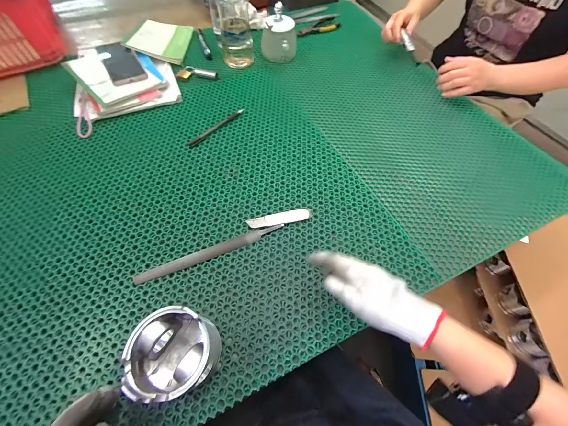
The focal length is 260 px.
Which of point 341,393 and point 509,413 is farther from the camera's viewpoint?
point 341,393

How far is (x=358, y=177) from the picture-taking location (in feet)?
1.655

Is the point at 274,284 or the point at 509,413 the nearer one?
the point at 509,413

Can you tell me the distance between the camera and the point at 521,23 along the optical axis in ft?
1.968

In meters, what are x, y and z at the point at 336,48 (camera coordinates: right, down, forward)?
(0.150, -0.470, 0.730)

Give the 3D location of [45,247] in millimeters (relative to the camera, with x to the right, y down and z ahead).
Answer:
(-379, 54, 406)

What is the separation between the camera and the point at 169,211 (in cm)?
45.3

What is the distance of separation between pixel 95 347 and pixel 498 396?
0.468 meters

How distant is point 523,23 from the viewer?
597 millimetres

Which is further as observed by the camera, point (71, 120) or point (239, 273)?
point (71, 120)

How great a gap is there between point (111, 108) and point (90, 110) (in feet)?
0.138

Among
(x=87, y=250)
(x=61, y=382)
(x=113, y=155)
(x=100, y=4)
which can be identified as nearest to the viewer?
(x=61, y=382)

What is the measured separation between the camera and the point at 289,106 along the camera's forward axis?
60.7 centimetres

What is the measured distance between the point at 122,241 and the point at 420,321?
0.443m

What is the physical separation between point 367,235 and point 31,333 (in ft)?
1.652

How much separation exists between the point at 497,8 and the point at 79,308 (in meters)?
1.057

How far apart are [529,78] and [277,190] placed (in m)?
0.605

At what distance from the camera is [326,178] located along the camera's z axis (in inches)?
19.69

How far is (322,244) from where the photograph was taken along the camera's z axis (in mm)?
431

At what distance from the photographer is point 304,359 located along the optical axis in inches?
13.64

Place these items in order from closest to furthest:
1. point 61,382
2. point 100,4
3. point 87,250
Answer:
point 61,382
point 87,250
point 100,4

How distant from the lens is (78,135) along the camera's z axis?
53.1 cm

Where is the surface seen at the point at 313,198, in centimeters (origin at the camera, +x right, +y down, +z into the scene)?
(5.5, -2.7, 47.6)
